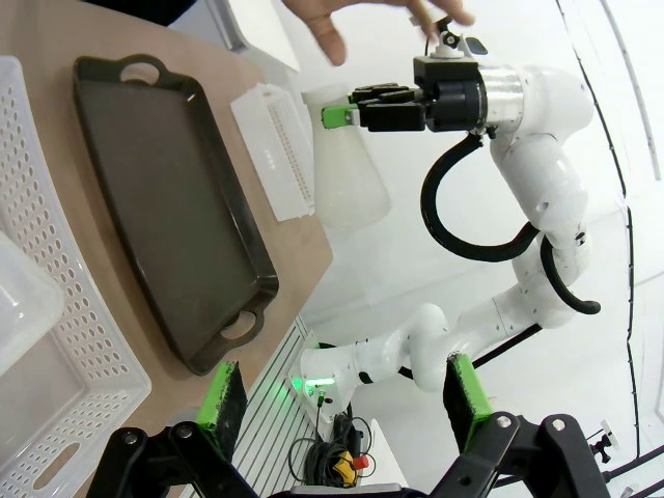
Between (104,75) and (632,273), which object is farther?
(632,273)

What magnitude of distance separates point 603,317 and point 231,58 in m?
1.952

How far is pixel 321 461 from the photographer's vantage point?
874mm

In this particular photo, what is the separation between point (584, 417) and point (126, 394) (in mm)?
2390

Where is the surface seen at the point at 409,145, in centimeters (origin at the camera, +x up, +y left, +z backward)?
(45.5, -32.5, -151.4)

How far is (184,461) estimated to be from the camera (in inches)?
3.25

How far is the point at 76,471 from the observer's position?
179mm

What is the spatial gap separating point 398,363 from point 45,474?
0.841m

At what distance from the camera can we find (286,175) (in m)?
0.726

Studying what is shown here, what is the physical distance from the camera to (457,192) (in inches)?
60.59

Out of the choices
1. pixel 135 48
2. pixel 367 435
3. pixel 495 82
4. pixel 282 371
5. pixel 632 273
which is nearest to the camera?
pixel 495 82

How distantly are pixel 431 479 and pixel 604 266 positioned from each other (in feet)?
5.323

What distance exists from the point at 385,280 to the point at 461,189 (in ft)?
1.769

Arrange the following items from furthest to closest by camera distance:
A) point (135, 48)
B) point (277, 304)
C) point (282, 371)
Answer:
point (282, 371) → point (277, 304) → point (135, 48)

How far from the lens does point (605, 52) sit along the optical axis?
45.02 inches

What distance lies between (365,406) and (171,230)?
1.734 m

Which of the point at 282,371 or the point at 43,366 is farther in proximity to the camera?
the point at 282,371

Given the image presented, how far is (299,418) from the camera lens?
34.76 inches

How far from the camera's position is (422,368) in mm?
852

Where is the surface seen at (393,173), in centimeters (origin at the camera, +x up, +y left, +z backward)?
(34.3, -26.5, -156.8)

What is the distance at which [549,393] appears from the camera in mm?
1724

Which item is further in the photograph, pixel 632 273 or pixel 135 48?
pixel 632 273

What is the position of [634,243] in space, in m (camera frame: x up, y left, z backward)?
(0.052, -1.456, -1.394)
